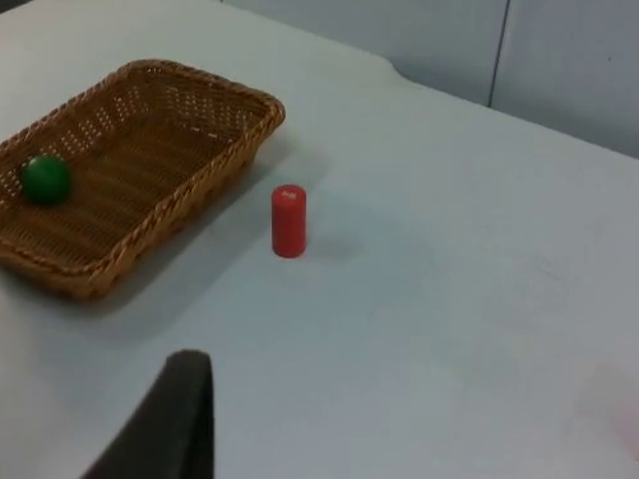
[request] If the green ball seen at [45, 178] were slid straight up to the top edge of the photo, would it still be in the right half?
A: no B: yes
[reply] A
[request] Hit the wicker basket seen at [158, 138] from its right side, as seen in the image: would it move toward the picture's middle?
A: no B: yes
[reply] A
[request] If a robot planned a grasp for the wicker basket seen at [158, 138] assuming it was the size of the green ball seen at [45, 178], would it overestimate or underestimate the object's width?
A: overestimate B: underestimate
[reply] B
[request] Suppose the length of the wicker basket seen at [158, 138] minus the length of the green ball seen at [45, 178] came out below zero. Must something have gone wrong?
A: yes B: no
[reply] A
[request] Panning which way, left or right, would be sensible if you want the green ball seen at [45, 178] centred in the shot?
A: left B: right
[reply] A
